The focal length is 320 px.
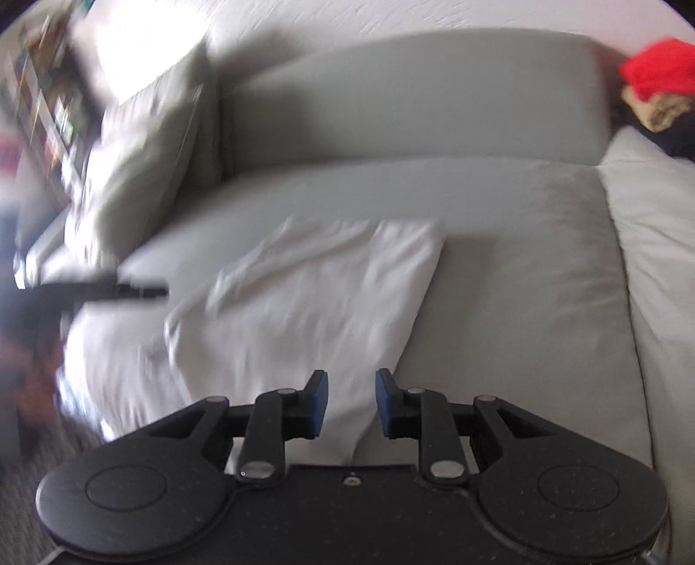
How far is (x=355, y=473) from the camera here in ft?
0.188

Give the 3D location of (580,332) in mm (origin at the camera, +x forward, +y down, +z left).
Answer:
(193, 22, -162)

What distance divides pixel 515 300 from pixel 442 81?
16.63 inches

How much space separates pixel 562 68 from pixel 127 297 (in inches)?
25.14

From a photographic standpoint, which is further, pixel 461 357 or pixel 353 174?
pixel 353 174

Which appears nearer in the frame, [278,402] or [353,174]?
[278,402]

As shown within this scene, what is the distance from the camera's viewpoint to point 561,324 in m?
0.204

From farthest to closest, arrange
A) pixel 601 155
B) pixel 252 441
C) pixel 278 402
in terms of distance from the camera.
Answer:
pixel 601 155 → pixel 278 402 → pixel 252 441

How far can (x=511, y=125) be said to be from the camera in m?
0.416

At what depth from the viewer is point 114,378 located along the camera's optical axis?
0.940 ft

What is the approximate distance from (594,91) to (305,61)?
56.0cm

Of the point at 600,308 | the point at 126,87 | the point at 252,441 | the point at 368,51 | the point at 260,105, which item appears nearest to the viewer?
the point at 252,441

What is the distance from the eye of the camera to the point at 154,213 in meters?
0.611

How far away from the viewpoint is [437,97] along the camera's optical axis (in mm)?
456

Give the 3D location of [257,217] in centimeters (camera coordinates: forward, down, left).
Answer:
(47.4, -12.9, 15.3)

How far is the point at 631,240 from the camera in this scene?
0.235 metres

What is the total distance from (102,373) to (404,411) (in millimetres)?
389

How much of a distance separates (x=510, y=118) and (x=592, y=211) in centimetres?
22.0

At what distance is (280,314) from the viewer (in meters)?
0.285

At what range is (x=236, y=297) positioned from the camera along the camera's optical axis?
1.037 feet

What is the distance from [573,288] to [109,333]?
539 millimetres

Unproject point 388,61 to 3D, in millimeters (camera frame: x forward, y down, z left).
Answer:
(466, -434, -59)

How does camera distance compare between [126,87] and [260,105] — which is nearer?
[260,105]
